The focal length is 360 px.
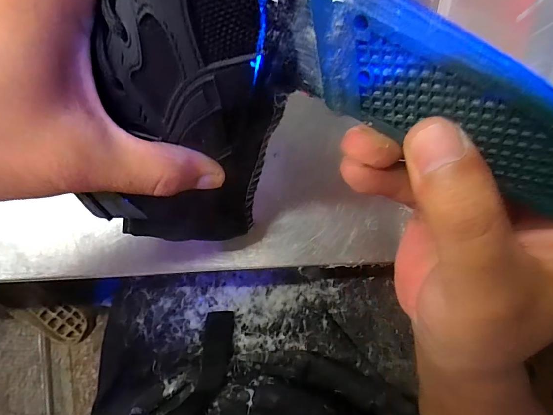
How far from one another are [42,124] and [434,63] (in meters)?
0.13

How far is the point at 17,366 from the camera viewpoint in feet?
3.41

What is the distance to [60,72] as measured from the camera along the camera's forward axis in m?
0.14

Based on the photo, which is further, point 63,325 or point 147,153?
point 63,325

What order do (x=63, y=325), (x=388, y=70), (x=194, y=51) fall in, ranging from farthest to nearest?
(x=63, y=325)
(x=194, y=51)
(x=388, y=70)

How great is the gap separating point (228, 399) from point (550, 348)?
0.75 meters

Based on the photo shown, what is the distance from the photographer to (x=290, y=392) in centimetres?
36.2

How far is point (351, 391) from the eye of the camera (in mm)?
379

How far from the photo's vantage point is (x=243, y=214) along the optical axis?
0.819 feet

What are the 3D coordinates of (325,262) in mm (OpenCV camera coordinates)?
(46, 51, 318)

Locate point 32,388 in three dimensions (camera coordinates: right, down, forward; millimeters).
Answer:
(-663, 505, 1038)

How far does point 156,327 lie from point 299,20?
387 mm

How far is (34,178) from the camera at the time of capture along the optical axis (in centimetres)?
14.3

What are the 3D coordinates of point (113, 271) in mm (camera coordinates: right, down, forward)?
(-137, 56, 324)

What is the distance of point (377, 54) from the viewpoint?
4.15 inches

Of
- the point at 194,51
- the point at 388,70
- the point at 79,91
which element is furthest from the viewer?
the point at 79,91

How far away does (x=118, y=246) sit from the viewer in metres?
0.33

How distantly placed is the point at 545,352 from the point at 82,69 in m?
0.96

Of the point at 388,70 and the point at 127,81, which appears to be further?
the point at 127,81

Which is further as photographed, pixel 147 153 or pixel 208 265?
pixel 208 265

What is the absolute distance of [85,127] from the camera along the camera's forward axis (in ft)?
0.49

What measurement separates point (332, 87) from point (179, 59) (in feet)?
0.18
